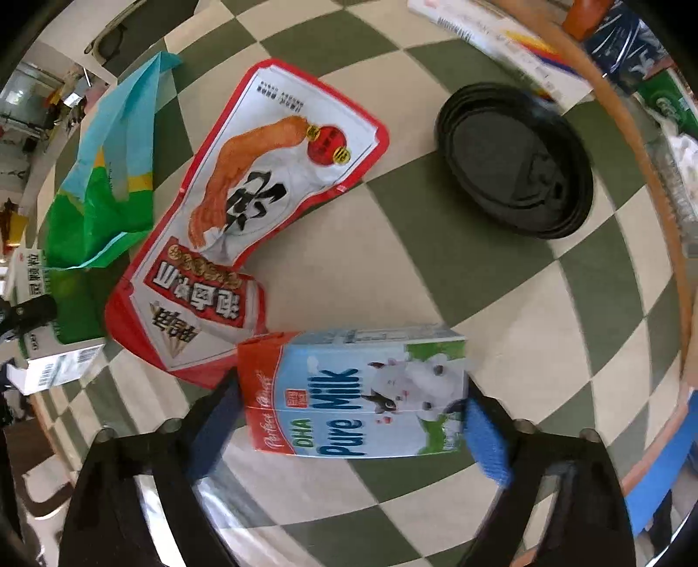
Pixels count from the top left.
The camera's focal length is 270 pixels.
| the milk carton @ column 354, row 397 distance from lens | 9 cm |
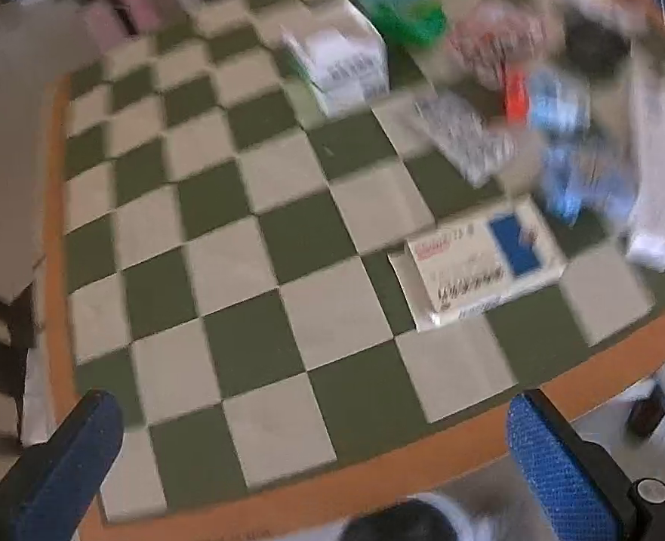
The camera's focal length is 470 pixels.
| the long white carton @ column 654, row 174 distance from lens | 35 cm |
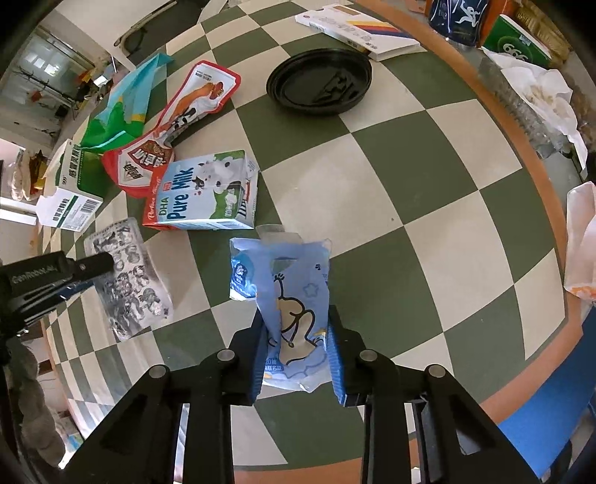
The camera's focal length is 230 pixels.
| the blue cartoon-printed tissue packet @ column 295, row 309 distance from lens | 11 cm |
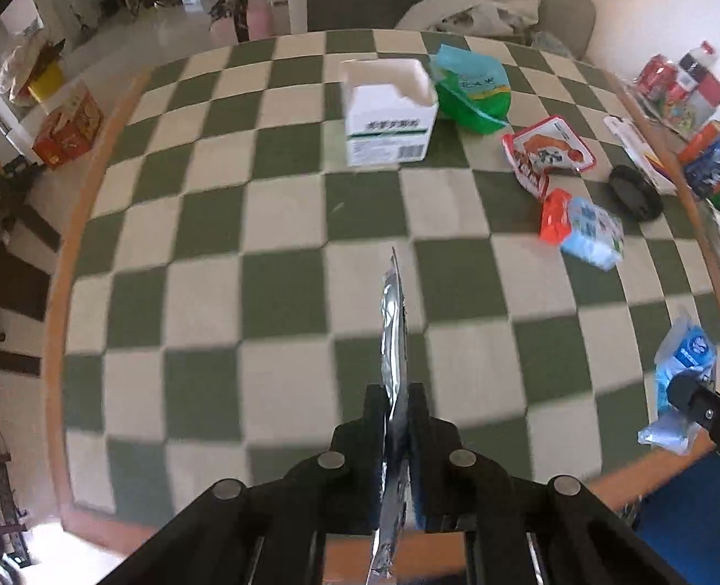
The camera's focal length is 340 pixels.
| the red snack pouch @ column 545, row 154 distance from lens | 36 cm |
